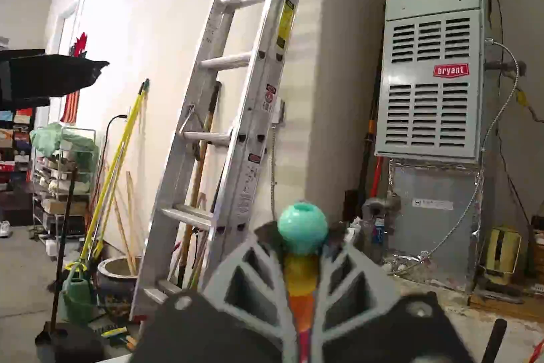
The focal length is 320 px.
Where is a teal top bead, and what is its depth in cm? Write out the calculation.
Pixel: (303, 225)
Edge pixels: (283, 239), (325, 217)
Size in pixels = √((325 − 283)² + (239 − 217)²) = 47 px
True size ≈ 1.4 cm
Distance = focal length × true size / size in pixels = 320 × 1.4 / 47 = 9.5 cm
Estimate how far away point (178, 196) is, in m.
1.323
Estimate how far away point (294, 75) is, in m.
1.407
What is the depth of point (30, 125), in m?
3.580
